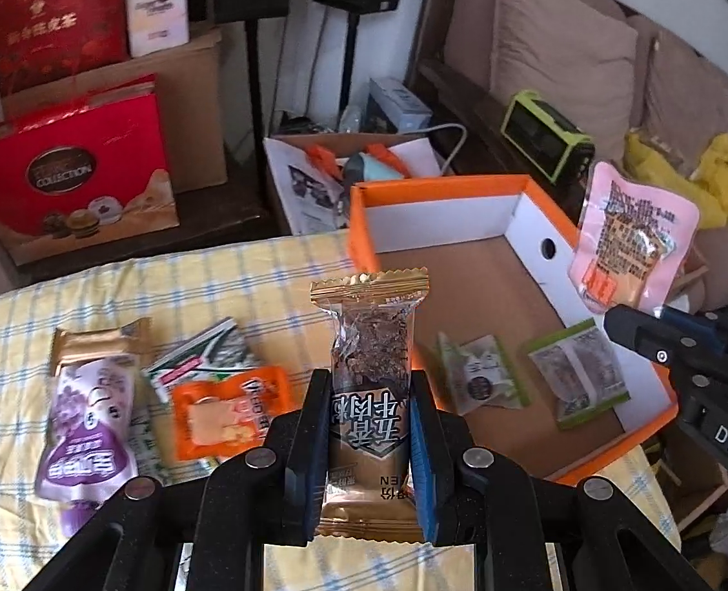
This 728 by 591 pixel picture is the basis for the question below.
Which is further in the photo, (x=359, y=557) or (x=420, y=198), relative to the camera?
(x=420, y=198)

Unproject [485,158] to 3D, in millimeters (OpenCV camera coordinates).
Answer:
(222, -250, 677)

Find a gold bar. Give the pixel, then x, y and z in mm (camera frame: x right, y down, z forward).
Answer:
[96,339], at (-188, 33, 234)

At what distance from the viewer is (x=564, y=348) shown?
27.9 cm

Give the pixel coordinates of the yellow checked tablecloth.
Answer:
(2,330)

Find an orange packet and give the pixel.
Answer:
(228, 413)

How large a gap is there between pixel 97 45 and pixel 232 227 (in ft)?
1.227

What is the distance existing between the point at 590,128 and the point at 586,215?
84.8 cm

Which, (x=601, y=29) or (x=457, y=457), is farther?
(x=601, y=29)

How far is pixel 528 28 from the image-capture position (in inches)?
26.32

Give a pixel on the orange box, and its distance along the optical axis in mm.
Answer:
(361, 226), 267 mm

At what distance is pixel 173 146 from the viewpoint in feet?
1.843

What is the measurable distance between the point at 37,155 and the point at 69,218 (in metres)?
0.123

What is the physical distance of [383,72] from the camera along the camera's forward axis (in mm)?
966

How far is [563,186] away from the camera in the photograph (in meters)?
0.518

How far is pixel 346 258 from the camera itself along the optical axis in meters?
0.344

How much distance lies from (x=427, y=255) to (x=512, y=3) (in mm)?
720

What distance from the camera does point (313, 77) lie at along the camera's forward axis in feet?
2.920

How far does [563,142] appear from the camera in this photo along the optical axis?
47.4 centimetres

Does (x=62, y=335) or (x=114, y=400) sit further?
(x=62, y=335)

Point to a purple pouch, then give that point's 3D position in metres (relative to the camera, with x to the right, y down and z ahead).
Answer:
(90, 426), at (-0.165, 0.081, 0.190)

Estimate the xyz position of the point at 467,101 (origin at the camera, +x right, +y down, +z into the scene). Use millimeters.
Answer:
(203, -378, 696)
